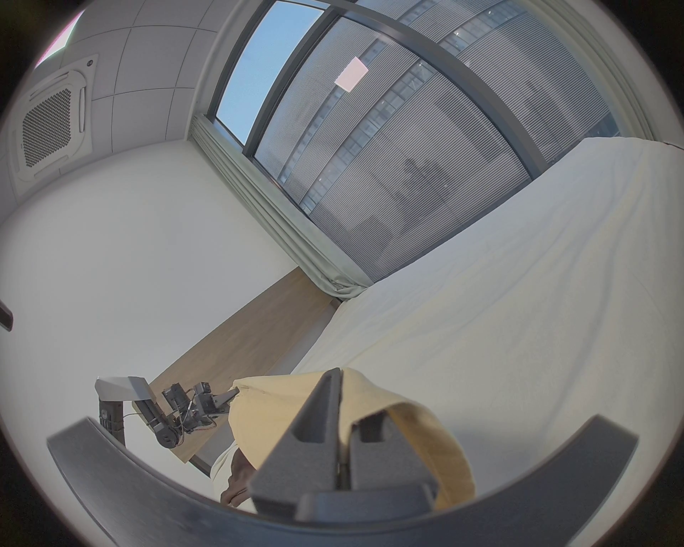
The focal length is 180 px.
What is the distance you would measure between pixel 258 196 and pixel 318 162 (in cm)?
53.5

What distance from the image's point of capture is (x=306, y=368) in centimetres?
86.0

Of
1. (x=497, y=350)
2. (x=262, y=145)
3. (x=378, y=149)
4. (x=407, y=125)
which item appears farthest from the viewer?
(x=262, y=145)

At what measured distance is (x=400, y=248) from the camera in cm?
125.4

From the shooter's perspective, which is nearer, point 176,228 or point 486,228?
point 486,228

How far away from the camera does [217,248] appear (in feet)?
3.870

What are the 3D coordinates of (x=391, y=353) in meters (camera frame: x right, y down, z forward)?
(0.148, 0.231, 0.510)

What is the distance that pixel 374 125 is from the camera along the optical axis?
932 millimetres

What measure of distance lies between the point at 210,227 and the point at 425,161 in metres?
1.543

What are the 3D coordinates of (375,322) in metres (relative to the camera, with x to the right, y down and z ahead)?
(0.145, 0.203, 0.769)

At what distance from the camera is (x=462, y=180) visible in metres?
0.873

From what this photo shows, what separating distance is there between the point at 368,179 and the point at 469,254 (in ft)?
2.643

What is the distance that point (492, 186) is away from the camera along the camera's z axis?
803 millimetres

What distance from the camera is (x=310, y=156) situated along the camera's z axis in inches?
47.53

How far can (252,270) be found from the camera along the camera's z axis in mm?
1255

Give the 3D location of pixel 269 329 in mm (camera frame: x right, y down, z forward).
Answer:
(-448, 341, 1092)

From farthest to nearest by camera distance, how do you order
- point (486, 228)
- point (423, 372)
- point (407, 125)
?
point (407, 125)
point (486, 228)
point (423, 372)

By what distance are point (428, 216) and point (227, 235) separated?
1435 mm

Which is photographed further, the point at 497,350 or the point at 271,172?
the point at 271,172

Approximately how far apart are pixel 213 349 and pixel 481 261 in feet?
4.231

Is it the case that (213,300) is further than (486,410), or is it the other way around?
(213,300)

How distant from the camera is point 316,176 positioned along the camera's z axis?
1.263 meters

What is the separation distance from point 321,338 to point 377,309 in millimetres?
462
